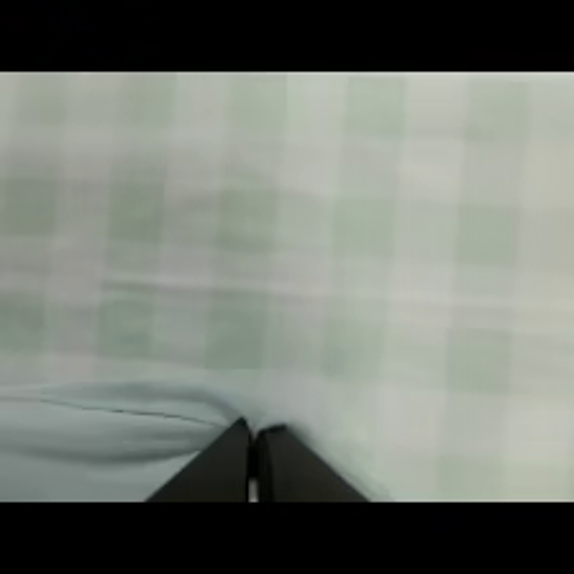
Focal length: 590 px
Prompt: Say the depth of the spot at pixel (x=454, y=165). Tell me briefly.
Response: It's roughly 15.3 inches from the lens.

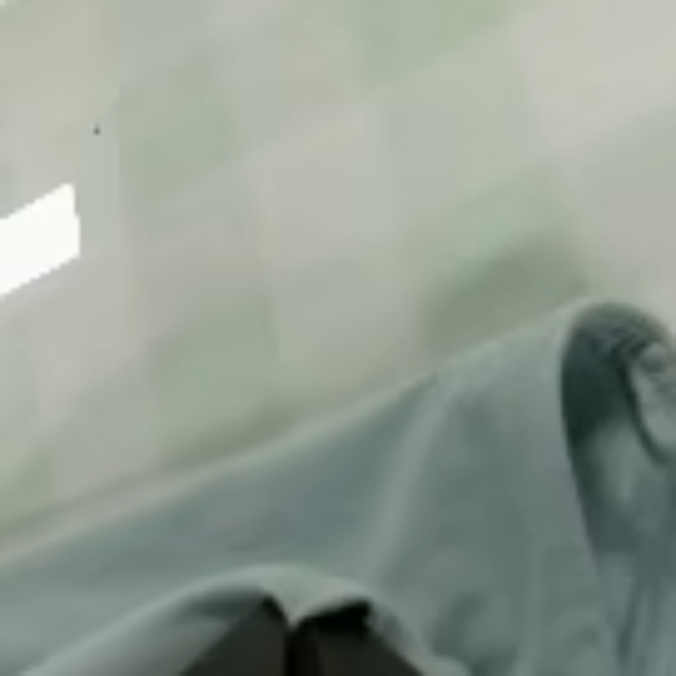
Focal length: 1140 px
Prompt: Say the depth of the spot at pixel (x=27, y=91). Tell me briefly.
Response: It's roughly 14.3 inches from the lens.

